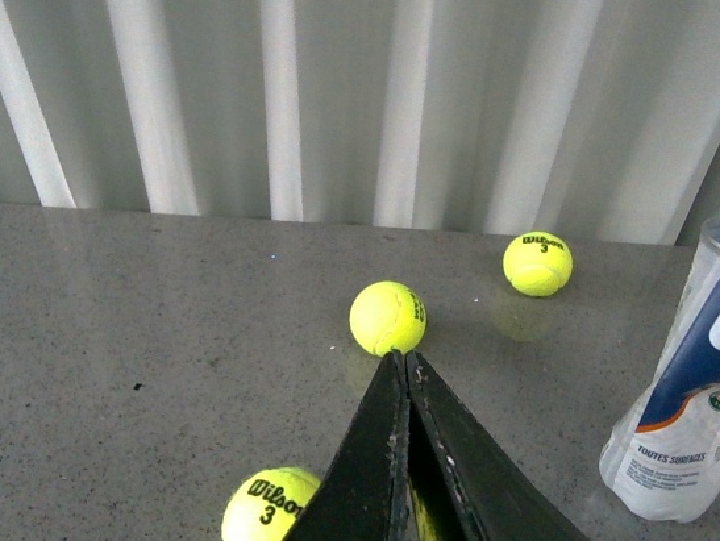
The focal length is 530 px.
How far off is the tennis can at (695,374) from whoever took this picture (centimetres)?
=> Roughly 28.8 cm.
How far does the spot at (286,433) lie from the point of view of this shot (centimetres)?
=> Roughly 40.1 cm.
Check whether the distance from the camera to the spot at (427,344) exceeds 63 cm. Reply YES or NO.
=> NO.
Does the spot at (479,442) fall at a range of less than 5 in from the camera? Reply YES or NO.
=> YES.
